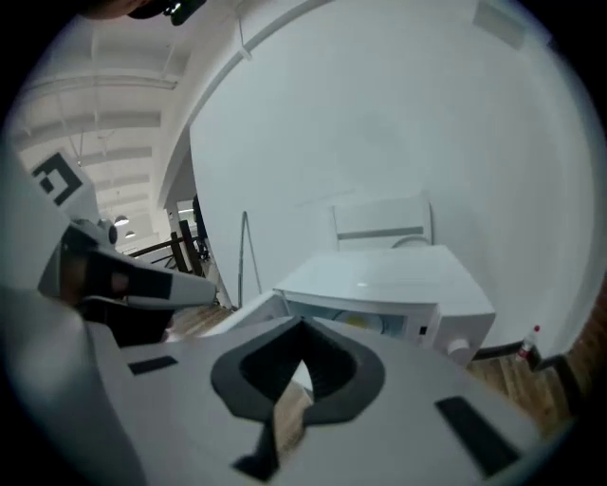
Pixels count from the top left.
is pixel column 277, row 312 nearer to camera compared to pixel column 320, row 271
yes
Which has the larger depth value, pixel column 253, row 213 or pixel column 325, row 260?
pixel column 253, row 213
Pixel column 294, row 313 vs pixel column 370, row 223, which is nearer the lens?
pixel column 294, row 313
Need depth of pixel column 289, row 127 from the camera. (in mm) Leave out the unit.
542
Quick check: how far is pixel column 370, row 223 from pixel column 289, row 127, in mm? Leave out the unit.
550
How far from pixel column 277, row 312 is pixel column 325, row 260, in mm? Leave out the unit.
227
